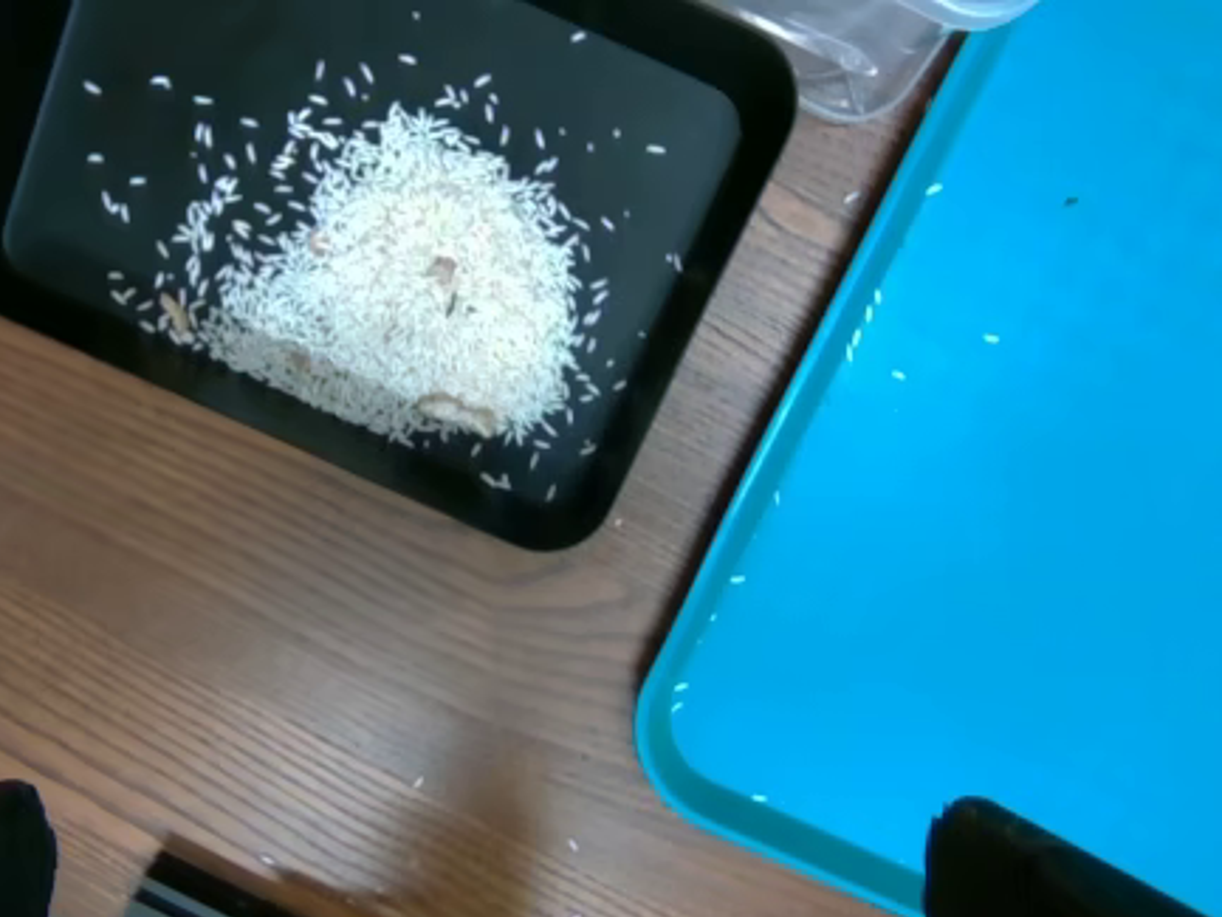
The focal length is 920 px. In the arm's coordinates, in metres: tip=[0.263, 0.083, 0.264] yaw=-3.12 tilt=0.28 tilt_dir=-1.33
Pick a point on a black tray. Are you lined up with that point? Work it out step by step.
Black tray: pixel (23, 244)
Where the gripper would land: (535, 477)
Error right in the image ≈ -0.201 m
Error up in the image ≈ 0.087 m
Image right, in the arm's axes = (cos(yaw), sin(yaw)) = (cos(-3.12), sin(-3.12)) = (-1.000, -0.022)
Image up, in the arm's axes = (-sin(yaw), cos(yaw)) = (0.022, -1.000)
Move = error right × image right + error up × image up = -0.201 × (-1.000, -0.022) + 0.087 × (0.022, -1.000) = (0.203, -0.083) m
Target = tip + move = (0.263, 0.083) + (0.203, -0.083) = (0.466, 0.000) m
Length of the move = √(0.203² + (-0.083)²) = 0.219 m
Lined up (within 0.02 m)? 0.219 ≥ 0.02, so no
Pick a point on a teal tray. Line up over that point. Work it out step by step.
Teal tray: pixel (1039, 602)
Where the gripper would land: (535, 477)
Error right in the image ≈ 0.196 m
Error up in the image ≈ -0.044 m
Image right, in the arm's axes = (cos(yaw), sin(yaw)) = (cos(-3.12), sin(-3.12)) = (-1.000, -0.022)
Image up, in the arm's axes = (-sin(yaw), cos(yaw)) = (0.022, -1.000)
Move = error right × image right + error up × image up = 0.196 × (-1.000, -0.022) + (-0.044) × (0.022, -1.000) = (-0.197, 0.040) m
Target = tip + move = (0.263, 0.083) + (-0.197, 0.040) = (0.066, 0.123) m
Length of the move = √((-0.197)² + 0.040²) = 0.201 m
Lined up before the move (within 0.02 m)? 0.201 ≥ 0.02, so no
